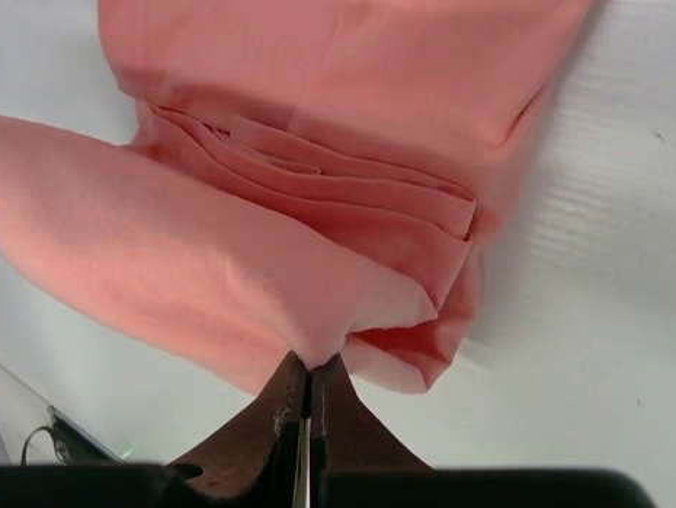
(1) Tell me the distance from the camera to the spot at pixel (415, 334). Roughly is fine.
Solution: about 228 mm
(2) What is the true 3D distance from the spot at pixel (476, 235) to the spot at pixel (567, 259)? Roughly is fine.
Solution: about 36 mm
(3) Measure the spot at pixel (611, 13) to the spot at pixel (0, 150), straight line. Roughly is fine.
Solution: about 213 mm
